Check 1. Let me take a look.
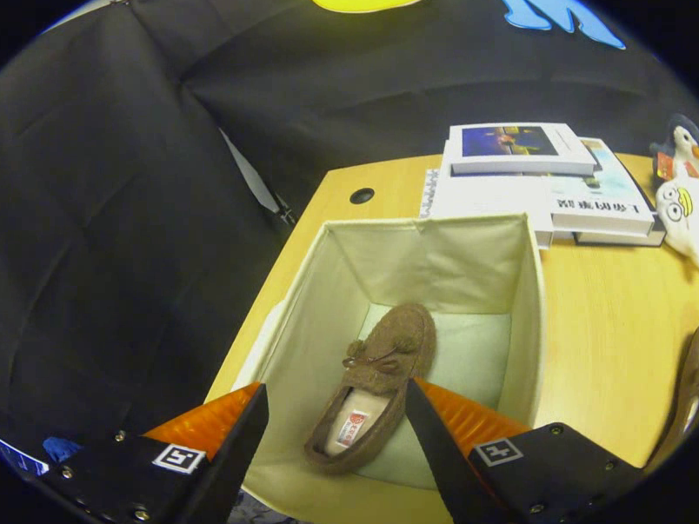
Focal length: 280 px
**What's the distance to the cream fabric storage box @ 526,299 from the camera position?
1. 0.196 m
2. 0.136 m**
1

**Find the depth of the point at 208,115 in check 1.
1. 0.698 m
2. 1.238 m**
1

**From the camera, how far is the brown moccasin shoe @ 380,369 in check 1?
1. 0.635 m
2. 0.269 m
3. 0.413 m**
2

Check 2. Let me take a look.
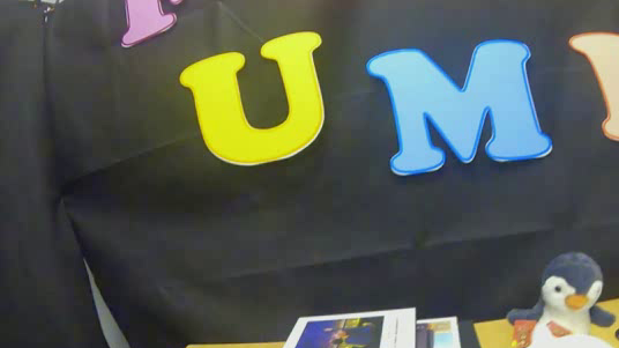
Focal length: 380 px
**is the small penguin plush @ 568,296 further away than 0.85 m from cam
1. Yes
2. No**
2

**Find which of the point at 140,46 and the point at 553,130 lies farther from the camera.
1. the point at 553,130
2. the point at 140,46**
2

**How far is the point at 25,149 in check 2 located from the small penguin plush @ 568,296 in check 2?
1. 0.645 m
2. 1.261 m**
2

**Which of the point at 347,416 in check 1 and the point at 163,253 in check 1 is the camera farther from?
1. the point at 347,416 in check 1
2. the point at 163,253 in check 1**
2

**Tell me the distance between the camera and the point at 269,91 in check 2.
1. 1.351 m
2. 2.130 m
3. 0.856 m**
3

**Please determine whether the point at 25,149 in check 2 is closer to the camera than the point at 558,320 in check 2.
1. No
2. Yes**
1

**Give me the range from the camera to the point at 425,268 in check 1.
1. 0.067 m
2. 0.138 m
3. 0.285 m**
3

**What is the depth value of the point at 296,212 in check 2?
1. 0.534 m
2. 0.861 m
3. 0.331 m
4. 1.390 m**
2

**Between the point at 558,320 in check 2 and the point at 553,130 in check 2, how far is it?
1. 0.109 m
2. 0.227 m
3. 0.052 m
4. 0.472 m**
4

